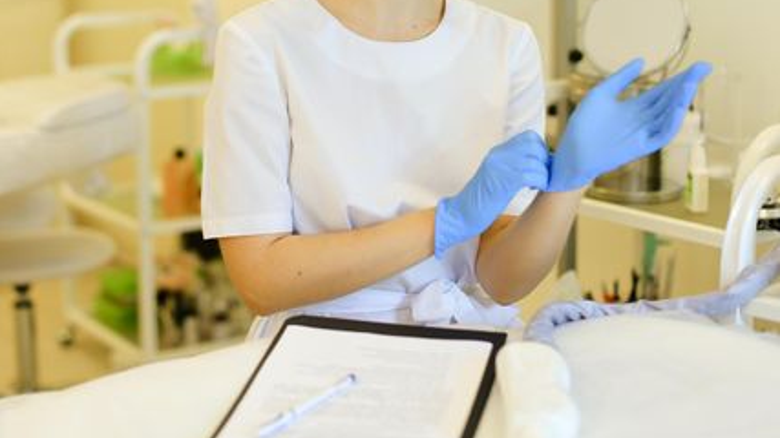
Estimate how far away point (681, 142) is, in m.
1.979
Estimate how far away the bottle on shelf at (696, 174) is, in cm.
187.4
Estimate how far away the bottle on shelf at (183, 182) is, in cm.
312.5
